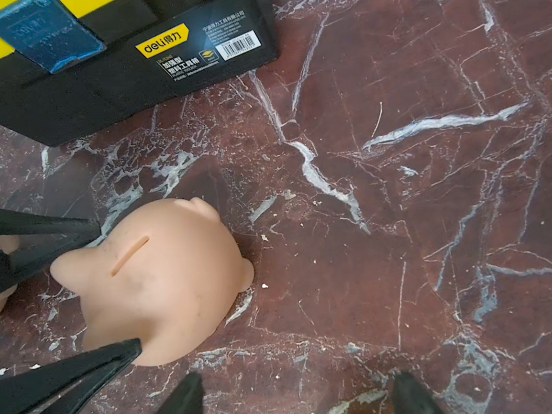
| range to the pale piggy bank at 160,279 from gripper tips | 0.14 m |
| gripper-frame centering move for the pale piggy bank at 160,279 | left: 0.09 m, then down: 0.04 m |
